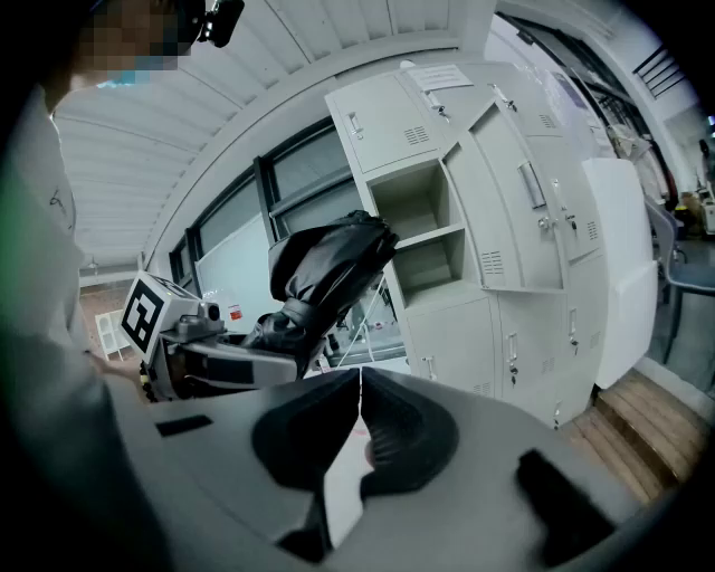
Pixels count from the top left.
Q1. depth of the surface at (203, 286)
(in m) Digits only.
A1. 1.93

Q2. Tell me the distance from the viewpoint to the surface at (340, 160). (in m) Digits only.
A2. 1.33

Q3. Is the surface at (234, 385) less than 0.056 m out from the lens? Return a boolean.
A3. false

